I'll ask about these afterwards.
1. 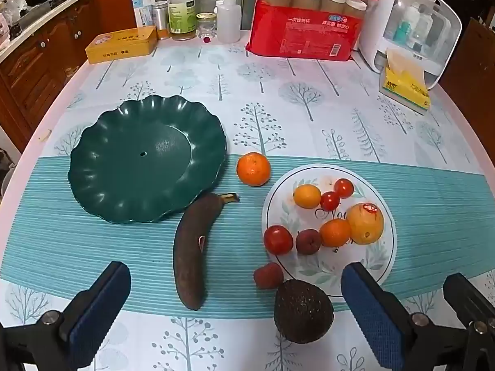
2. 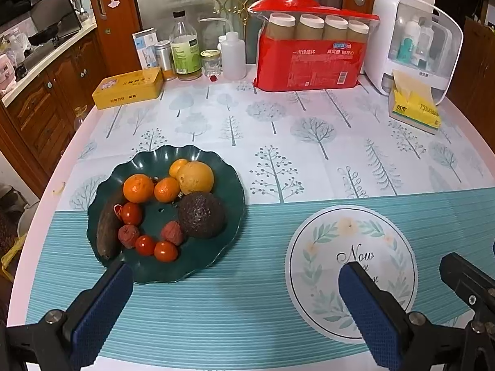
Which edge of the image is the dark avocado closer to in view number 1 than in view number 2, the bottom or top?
bottom
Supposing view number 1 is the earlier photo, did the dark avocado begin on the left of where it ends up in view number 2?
no
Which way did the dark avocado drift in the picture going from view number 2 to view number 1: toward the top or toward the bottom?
toward the bottom
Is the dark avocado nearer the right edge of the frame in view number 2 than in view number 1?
no
